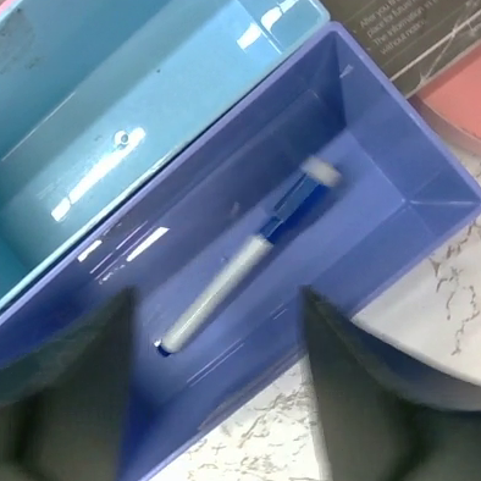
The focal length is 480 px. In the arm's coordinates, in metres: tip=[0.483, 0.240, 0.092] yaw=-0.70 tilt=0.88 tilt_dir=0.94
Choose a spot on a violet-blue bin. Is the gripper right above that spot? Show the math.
Violet-blue bin: at (409, 176)
Going straight down, the gripper lands at: (231, 282)
Error right in the picture ≈ 0.071 m
Error up in the picture ≈ 0.043 m
Picture right, in the arm's axes = (cos(yaw), sin(yaw)) = (cos(-0.70), sin(-0.70)) = (0.765, -0.644)
Picture up, in the arm's axes = (-sin(yaw), cos(yaw)) = (0.644, 0.765)
Move = error right × picture right + error up × picture up = 0.071 × (0.765, -0.644) + 0.043 × (0.644, 0.765) = (0.082, -0.013) m
Goal = tip + move = (0.483, 0.240) + (0.082, -0.013) = (0.565, 0.227) m
Length of the move = √(0.082² + (-0.013)²) = 0.083 m
Lined up (within 0.02 m)? 0.083 ≥ 0.02, so no
